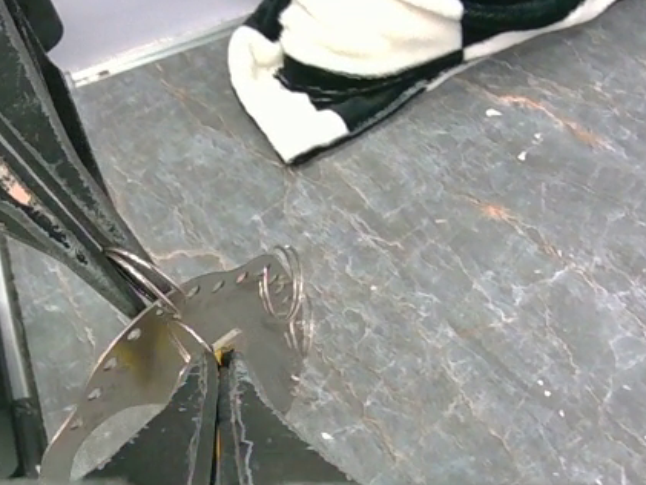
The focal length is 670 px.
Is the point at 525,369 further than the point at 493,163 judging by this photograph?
No

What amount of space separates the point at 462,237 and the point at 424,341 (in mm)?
85

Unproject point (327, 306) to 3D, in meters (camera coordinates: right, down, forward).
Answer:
(0.002, 0.042, 0.438)

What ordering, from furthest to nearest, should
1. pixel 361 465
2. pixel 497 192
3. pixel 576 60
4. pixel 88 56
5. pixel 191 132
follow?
1. pixel 88 56
2. pixel 576 60
3. pixel 191 132
4. pixel 497 192
5. pixel 361 465

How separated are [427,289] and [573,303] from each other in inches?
3.50

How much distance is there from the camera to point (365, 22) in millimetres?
489

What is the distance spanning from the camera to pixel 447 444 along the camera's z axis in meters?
0.39

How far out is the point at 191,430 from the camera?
3.67 inches

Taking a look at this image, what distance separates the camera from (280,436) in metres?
0.09

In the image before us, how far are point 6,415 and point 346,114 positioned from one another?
0.32 metres

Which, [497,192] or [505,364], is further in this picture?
[497,192]

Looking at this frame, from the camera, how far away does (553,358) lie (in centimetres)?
41.8

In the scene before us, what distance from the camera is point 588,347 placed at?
1.384ft

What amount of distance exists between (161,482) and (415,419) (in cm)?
33.7

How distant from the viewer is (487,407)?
0.40m

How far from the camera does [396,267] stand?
455 mm

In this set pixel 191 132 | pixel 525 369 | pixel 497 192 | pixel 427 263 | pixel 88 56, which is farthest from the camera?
pixel 88 56

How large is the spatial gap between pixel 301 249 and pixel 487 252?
0.404 ft

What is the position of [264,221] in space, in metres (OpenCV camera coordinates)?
(-0.043, -0.014, 0.478)

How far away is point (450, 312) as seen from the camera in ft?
1.43

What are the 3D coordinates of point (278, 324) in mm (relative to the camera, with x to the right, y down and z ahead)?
(-13, 23, 187)

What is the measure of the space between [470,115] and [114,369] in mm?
436

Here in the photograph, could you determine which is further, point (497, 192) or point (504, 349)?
point (497, 192)
